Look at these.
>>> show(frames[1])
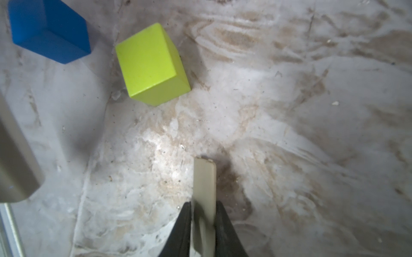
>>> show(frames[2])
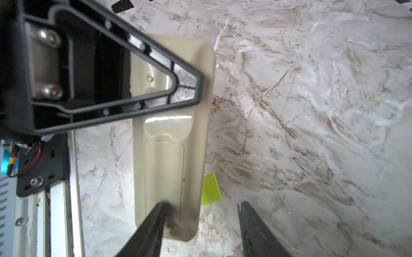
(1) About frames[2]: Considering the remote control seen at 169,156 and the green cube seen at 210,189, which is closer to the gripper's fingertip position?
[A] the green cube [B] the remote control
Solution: B
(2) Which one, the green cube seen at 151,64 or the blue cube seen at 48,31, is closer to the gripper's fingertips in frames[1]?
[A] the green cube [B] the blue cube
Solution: A
